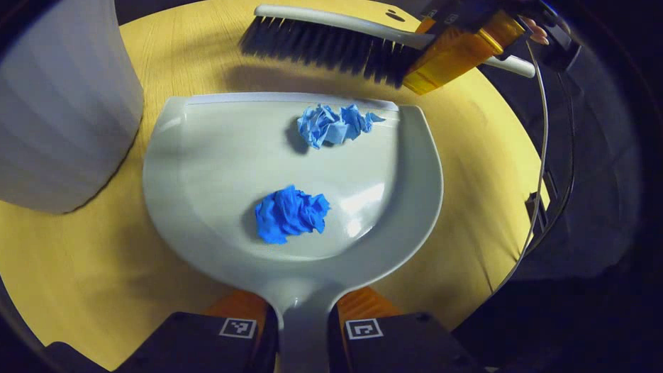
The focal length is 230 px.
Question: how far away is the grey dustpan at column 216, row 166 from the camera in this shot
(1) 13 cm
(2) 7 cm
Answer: 1

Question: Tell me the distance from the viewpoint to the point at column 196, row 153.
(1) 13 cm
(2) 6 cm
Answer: 1

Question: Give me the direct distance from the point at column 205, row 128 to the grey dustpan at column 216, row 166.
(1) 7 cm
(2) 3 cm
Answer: 2

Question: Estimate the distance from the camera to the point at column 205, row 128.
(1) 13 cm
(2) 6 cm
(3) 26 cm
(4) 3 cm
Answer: 1

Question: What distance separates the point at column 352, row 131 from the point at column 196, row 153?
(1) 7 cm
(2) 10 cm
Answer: 2

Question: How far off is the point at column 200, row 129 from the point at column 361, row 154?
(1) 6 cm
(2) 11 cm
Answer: 2

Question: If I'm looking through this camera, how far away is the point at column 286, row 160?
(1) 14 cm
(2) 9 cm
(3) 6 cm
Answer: 1

